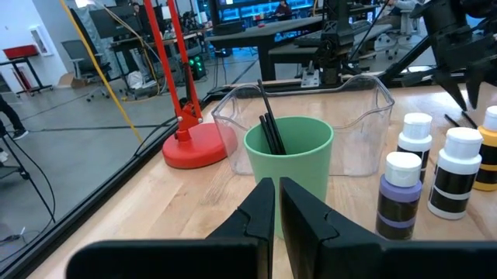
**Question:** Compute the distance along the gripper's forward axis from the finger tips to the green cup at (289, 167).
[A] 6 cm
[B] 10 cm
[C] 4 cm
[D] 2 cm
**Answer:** B

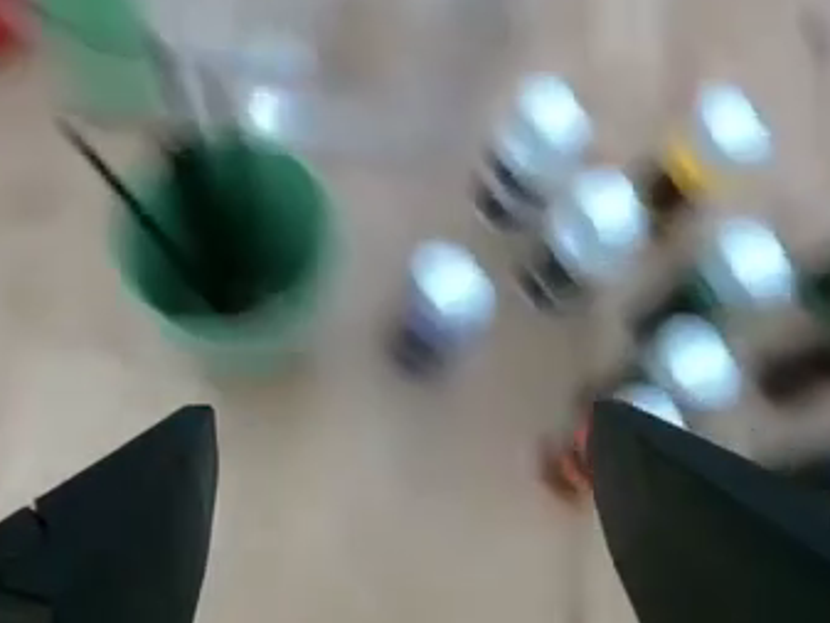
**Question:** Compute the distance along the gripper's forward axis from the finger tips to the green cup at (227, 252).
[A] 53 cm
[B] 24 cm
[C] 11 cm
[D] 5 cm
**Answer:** B

